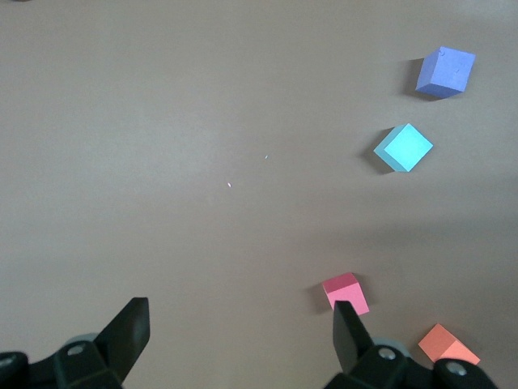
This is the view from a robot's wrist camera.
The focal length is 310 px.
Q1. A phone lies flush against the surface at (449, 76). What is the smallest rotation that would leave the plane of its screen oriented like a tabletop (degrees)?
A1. 3 deg

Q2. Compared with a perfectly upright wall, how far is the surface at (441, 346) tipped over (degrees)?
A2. 8 deg

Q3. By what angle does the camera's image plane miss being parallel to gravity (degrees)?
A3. 85 deg

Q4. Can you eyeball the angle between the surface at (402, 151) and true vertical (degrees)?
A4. 89 deg

